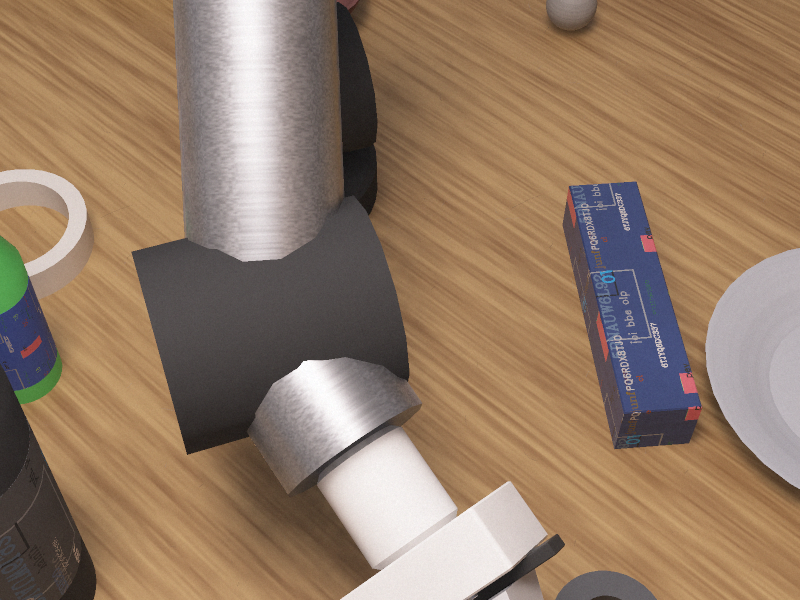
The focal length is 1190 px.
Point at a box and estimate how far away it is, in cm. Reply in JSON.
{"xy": [629, 318], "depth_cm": 71.7}
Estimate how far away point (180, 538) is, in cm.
67.2
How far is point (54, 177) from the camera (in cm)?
81.1
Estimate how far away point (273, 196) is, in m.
0.502
